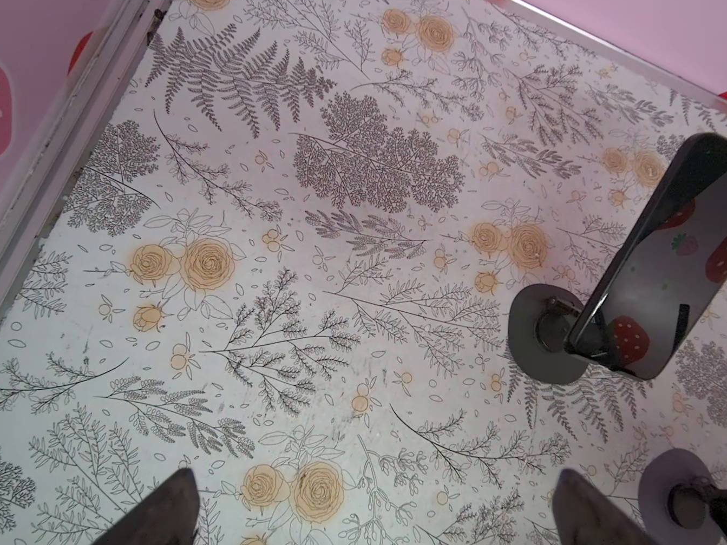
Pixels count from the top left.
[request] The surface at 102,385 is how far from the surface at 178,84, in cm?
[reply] roughly 22.7 cm
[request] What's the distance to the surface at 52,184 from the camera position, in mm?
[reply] 283 mm, roughly.
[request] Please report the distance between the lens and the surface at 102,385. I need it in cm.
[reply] Around 26.0 cm.
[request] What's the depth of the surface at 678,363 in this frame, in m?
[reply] Its depth is about 0.320 m.
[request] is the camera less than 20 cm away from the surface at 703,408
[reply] no
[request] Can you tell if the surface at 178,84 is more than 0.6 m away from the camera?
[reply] no
